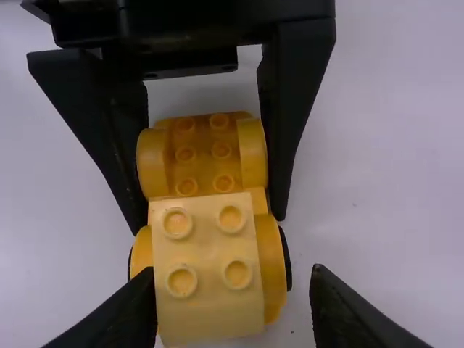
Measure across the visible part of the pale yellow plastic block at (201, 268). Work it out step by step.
Actual size ≈ 3.3 cm
Opposite edges: (155, 273), (258, 264)
Size in the image = √((258 − 155)² + (273 − 264)²) = 103 px
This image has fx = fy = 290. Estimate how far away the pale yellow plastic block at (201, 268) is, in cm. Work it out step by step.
Distance from the camera = focal length × actual size ÷ size in the image = 290 × 3.3 ÷ 103 = 9.3 cm
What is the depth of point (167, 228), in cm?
9.2
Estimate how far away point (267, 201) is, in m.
0.128
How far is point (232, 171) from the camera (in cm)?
12.2
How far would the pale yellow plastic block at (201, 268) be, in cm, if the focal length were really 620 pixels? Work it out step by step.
Distance from the camera = focal length × actual size ÷ size in the image = 620 × 3.3 ÷ 103 = 19.9 cm
